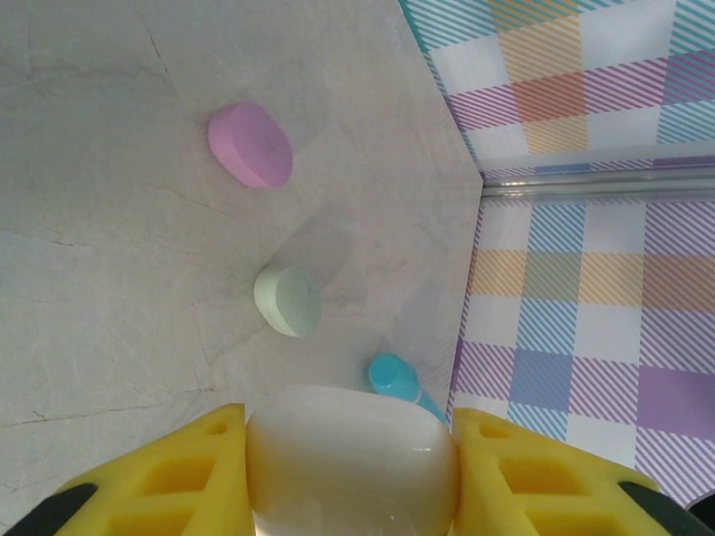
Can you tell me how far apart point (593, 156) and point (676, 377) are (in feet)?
1.166

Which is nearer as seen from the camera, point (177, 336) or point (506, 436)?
point (506, 436)

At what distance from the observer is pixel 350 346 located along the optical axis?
1.383 ft

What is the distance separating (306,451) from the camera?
0.076m

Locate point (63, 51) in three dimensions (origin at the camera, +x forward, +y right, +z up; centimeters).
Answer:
(19.6, -13.0, 9.8)

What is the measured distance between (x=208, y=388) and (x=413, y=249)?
0.325 m

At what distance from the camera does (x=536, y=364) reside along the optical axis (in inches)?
27.93

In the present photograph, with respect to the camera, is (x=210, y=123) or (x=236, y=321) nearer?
(x=210, y=123)

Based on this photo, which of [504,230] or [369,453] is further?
[504,230]

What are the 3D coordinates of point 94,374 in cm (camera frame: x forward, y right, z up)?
(21.5, -12.7, -5.2)

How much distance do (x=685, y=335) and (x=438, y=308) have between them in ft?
1.191

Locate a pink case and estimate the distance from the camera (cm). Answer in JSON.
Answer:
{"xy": [250, 144], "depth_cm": 26.3}

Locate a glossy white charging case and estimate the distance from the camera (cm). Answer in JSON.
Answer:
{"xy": [352, 469], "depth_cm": 7.4}

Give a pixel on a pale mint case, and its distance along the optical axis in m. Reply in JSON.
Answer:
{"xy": [288, 299], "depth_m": 0.300}

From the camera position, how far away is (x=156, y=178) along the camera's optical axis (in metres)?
0.239

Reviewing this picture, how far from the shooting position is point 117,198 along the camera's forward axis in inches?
8.69

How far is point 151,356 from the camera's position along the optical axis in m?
0.241

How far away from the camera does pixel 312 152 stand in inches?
14.01

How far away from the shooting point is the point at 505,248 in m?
0.803

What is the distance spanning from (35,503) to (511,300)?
71.0cm
